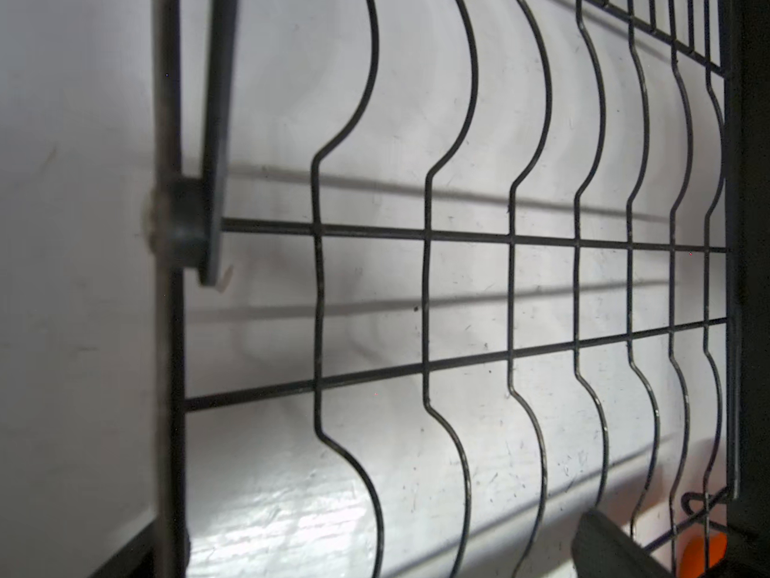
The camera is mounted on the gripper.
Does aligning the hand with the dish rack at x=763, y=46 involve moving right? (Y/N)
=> Y
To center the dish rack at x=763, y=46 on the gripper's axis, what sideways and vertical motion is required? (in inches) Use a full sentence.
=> To line the gripper up with the dish rack at x=763, y=46 in its own frame, it should move 8.3 inches to the right and 4.2 inches up.
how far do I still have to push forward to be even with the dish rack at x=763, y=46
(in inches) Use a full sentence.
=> The forward distance from the fingertips along the tool axis to the dish rack at x=763, y=46 is 7.3 inches.
